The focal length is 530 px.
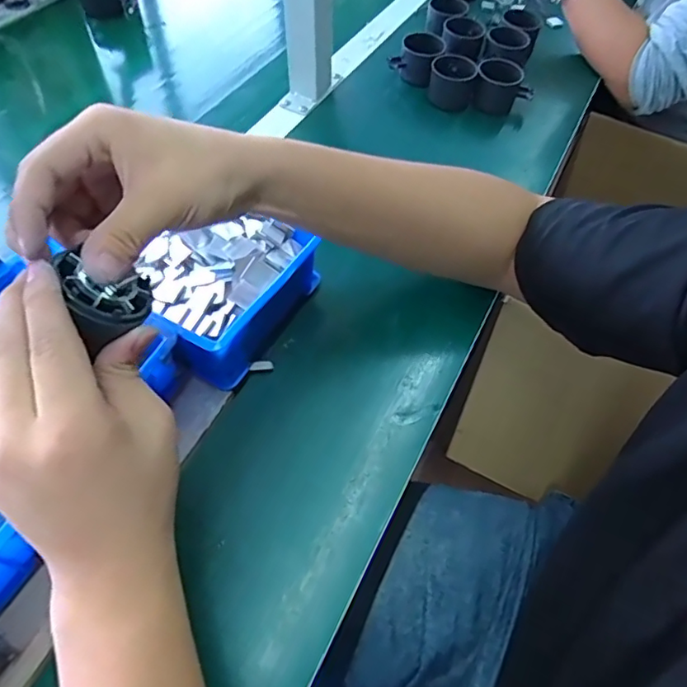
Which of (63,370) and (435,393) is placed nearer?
(63,370)

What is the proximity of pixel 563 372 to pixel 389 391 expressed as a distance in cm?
20.3

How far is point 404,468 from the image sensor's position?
0.424m

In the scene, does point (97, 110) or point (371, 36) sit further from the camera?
point (371, 36)

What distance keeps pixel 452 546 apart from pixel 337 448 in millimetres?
178

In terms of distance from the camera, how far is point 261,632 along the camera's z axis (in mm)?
360

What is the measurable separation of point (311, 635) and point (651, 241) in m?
0.328

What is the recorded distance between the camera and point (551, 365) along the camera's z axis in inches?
21.25

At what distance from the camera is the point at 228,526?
1.277 feet

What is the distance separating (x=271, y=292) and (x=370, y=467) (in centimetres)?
15.6

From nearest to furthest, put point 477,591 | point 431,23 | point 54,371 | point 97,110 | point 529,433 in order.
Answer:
point 54,371
point 97,110
point 477,591
point 529,433
point 431,23

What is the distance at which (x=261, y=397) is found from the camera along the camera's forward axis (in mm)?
443

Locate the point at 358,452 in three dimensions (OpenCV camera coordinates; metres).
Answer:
(0.013, 0.083, 0.426)

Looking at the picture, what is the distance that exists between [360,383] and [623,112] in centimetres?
61.4

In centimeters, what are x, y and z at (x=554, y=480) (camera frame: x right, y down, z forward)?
(23.3, 14.8, 59.1)

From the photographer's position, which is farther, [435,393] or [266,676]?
[435,393]

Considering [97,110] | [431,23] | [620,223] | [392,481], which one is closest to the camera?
[97,110]

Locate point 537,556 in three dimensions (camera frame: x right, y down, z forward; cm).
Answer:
(18.0, 19.4, 50.4)

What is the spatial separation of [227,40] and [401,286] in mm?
1726

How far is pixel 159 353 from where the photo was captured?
37.8 centimetres

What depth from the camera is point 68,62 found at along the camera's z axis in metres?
0.825

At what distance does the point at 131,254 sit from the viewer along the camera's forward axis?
289 millimetres

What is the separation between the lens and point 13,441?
248 mm
